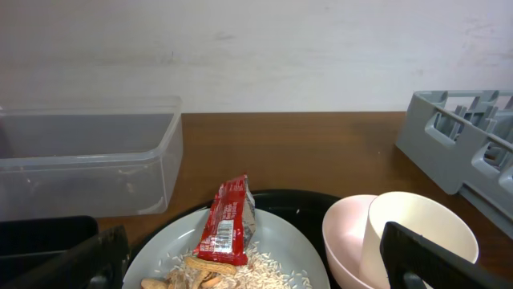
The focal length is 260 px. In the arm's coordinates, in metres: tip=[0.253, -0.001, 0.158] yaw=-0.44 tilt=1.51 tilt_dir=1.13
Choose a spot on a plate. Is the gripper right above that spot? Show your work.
Plate: at (296, 240)
Going straight down, the gripper lands: below the picture
Offset right in the picture ≈ 0.046 m
Offset up in the picture ≈ 0.128 m
Picture right, in the arm's axes = (cos(yaw), sin(yaw)) = (cos(-0.44), sin(-0.44)) = (0.905, -0.426)
Picture up, in the arm's axes = (-sin(yaw), cos(yaw)) = (0.426, 0.905)
Move = offset right · picture right + offset up · picture up = 0.046 · (0.905, -0.426) + 0.128 · (0.426, 0.905) = (0.096, 0.096) m
Goal = tip + move = (0.253, -0.001) + (0.096, 0.096) = (0.349, 0.095) m
Distance to move = √(0.096² + 0.096²) = 0.136 m
Lined up (within 0.02 m)? 0.136 ≥ 0.02, so no
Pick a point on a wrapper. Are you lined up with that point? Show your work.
Wrapper: at (227, 221)
Going straight down, the gripper lands: below the picture
Offset right in the picture ≈ -0.028 m
Offset up in the picture ≈ 0.129 m
Picture right, in the arm's axes = (cos(yaw), sin(yaw)) = (cos(-0.44), sin(-0.44)) = (0.905, -0.426)
Picture up, in the arm's axes = (-sin(yaw), cos(yaw)) = (0.426, 0.905)
Move = offset right · picture right + offset up · picture up = -0.028 · (0.905, -0.426) + 0.129 · (0.426, 0.905) = (0.030, 0.129) m
Goal = tip + move = (0.253, -0.001) + (0.030, 0.129) = (0.283, 0.128) m
Distance to move = √(0.030² + 0.129²) = 0.132 m
Lined up (within 0.02 m)? 0.132 ≥ 0.02, so no
